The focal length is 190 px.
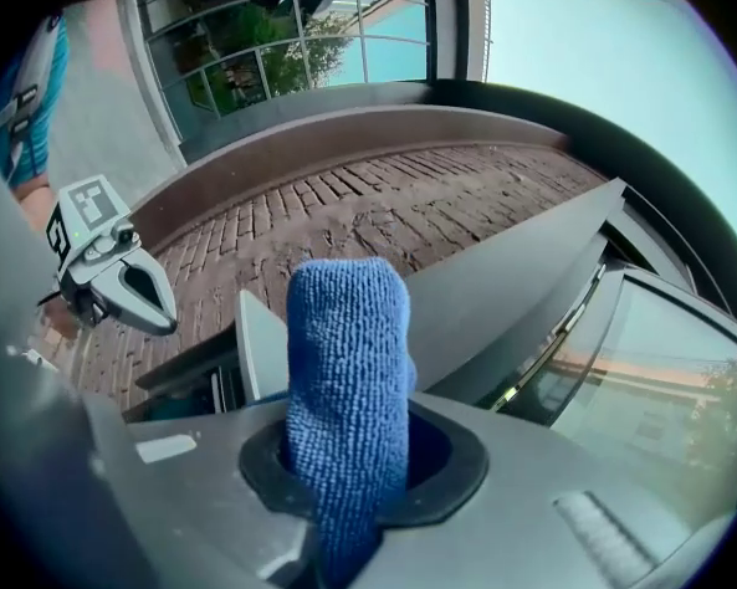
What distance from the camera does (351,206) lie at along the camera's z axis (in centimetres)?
56.4

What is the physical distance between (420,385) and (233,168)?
39.41 inches

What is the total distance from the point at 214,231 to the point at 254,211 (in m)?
0.182

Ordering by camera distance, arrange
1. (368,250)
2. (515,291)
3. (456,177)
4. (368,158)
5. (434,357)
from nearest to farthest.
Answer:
(434,357) < (515,291) < (368,250) < (456,177) < (368,158)

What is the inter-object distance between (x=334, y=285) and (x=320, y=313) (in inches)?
0.44

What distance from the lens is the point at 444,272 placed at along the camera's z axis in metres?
0.236

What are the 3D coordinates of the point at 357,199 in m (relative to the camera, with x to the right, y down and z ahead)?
(-0.037, -0.317, 0.589)

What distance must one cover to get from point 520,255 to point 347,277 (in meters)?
0.306

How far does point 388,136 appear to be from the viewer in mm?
794

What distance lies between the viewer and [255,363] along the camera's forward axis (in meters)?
0.108

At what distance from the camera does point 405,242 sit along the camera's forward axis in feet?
1.466

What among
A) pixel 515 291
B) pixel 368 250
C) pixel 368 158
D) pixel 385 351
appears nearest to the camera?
pixel 385 351

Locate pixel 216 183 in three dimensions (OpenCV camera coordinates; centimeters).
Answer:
(-66.3, -48.9, 62.2)

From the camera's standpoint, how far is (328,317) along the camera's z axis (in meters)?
0.061

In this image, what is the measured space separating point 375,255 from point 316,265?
372 mm

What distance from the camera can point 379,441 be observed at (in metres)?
0.054

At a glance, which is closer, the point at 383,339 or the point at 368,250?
the point at 383,339

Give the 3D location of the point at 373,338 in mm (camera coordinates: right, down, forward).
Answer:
(2, 14, 60)

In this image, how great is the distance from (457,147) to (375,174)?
71.2cm

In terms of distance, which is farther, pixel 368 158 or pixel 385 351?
pixel 368 158

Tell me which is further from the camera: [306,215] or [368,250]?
[306,215]

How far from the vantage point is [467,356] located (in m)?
0.171

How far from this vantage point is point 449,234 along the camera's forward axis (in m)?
0.458
